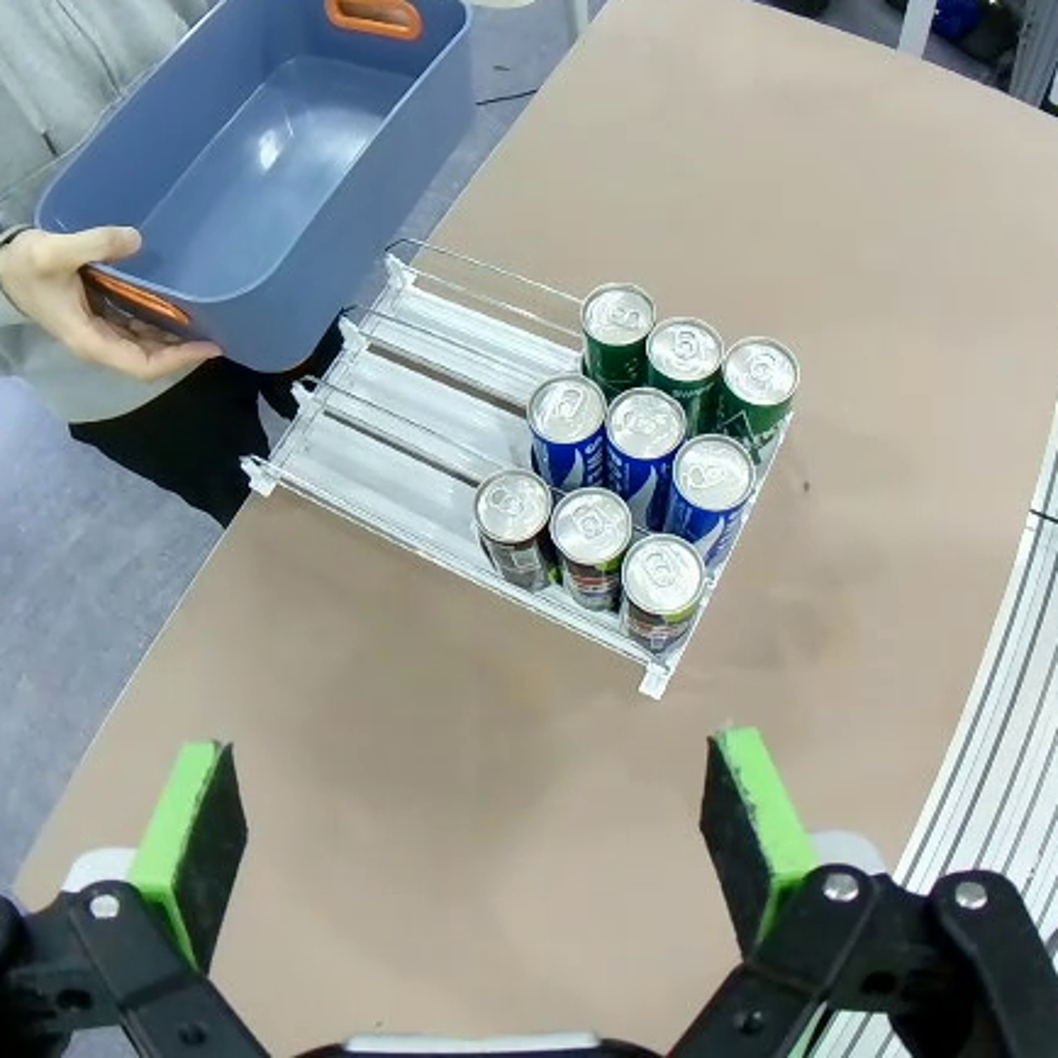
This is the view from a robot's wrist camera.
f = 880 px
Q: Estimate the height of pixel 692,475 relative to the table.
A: Its height is 14.1 centimeters.
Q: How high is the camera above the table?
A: It's 64.3 centimeters up.
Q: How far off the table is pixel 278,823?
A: Its height is 0.0 centimeters.
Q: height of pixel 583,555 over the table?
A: It's 12.4 centimeters up.
